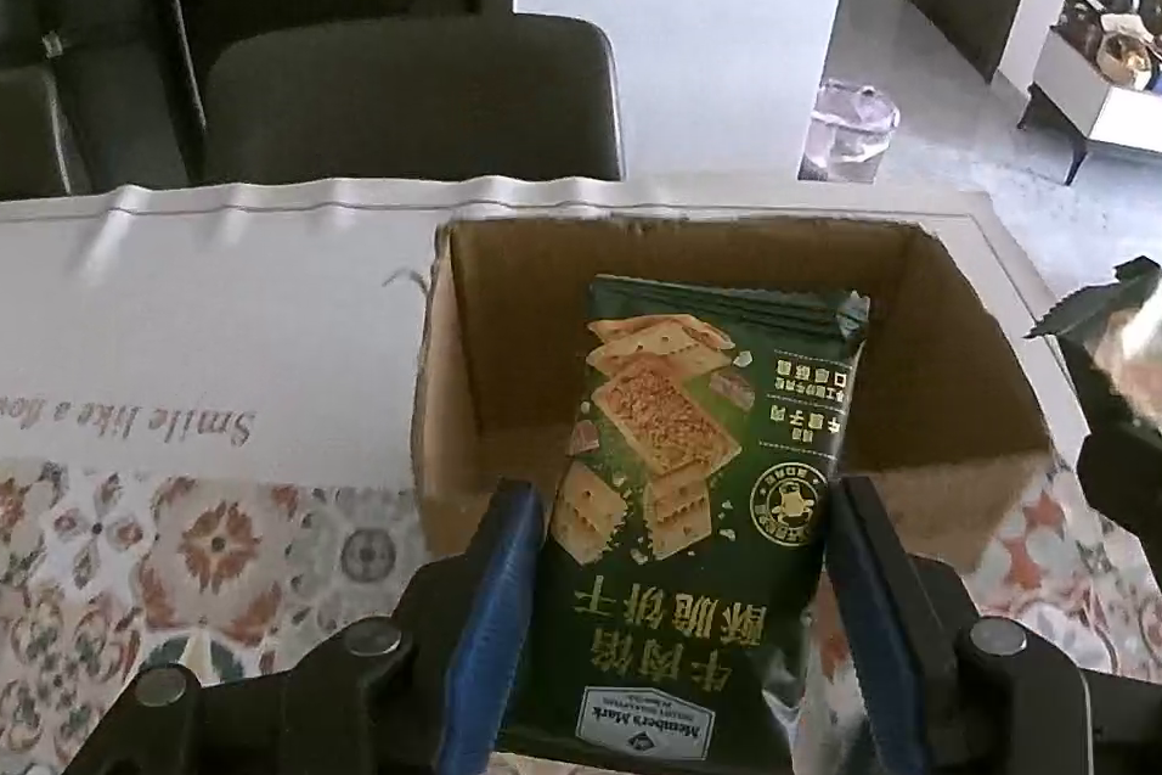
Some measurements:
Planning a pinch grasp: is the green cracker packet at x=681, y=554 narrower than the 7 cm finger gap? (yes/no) yes
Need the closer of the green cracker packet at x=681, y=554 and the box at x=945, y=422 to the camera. the green cracker packet
